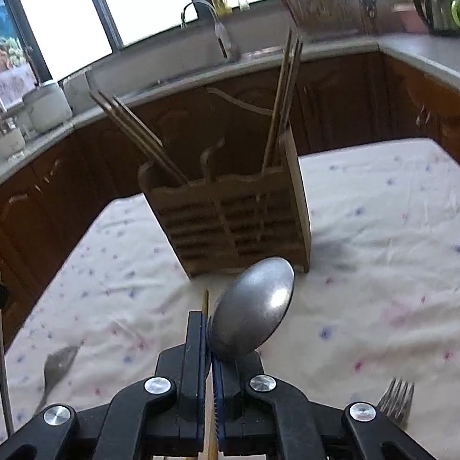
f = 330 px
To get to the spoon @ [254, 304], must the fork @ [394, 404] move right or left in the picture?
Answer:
left
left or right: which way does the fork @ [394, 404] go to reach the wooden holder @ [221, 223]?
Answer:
left
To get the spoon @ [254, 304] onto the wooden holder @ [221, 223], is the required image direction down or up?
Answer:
up
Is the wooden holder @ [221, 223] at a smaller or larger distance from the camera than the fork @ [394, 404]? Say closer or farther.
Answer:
farther
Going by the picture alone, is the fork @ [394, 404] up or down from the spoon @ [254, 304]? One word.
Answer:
down
